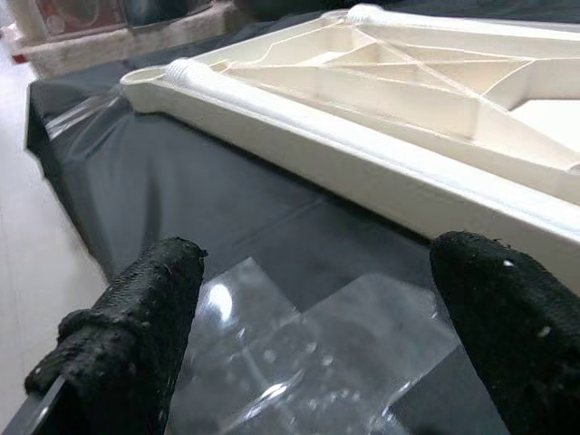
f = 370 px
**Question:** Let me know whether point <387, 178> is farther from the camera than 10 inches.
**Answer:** No

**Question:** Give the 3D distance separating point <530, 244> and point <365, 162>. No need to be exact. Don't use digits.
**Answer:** Four inches

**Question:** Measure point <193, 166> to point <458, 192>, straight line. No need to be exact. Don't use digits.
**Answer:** Eight inches

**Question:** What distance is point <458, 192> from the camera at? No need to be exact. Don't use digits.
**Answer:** Seven inches

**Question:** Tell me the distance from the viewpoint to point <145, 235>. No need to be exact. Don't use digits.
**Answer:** Nine inches

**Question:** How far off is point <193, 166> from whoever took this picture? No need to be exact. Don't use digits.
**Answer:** Twelve inches

